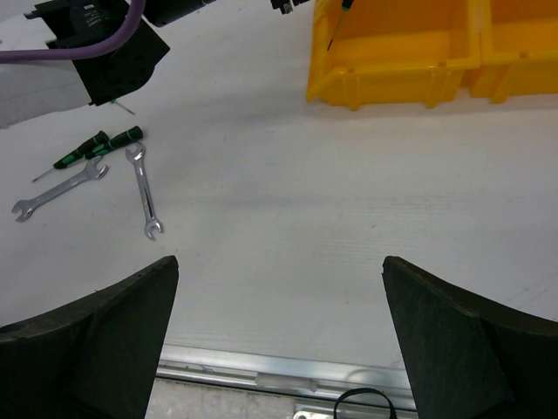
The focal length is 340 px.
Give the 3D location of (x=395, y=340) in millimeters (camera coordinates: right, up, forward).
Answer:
(115, -133, 350)

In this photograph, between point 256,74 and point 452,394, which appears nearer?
point 452,394

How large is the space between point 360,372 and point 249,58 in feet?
1.386

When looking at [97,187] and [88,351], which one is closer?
[88,351]

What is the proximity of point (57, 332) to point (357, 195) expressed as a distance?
35.5cm

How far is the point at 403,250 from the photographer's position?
1.214ft

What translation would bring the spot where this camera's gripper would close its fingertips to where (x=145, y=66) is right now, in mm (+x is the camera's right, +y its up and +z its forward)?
(-116, 147, 142)

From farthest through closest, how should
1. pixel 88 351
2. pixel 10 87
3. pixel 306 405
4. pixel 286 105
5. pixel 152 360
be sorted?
pixel 286 105 > pixel 306 405 > pixel 10 87 > pixel 152 360 > pixel 88 351

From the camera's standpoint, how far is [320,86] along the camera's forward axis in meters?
0.384

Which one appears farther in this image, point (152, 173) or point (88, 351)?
point (152, 173)

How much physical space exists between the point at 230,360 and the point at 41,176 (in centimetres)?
41.0

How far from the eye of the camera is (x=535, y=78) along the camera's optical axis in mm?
342

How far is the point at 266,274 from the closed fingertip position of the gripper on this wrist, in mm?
258

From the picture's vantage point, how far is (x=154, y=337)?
12.2 centimetres

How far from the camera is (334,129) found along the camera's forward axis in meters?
0.425

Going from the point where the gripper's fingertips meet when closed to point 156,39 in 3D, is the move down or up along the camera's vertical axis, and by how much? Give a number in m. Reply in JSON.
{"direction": "up", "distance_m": 0.165}

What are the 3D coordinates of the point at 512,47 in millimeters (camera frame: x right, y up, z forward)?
(266, 190, 394)

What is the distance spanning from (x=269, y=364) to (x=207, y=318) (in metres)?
0.090

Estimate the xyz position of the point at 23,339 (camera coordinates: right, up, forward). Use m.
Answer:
(-0.049, -0.024, 0.064)

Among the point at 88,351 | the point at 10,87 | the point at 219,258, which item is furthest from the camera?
the point at 219,258

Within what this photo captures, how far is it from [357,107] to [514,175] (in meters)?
0.187

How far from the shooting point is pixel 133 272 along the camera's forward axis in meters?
0.445

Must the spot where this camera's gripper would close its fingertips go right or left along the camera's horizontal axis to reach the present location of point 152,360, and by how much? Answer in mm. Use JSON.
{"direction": "left", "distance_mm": 44}

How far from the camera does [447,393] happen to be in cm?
9.2

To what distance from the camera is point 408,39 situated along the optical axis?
42.8 cm

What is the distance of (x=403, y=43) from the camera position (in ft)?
1.407

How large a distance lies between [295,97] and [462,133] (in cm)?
20.7
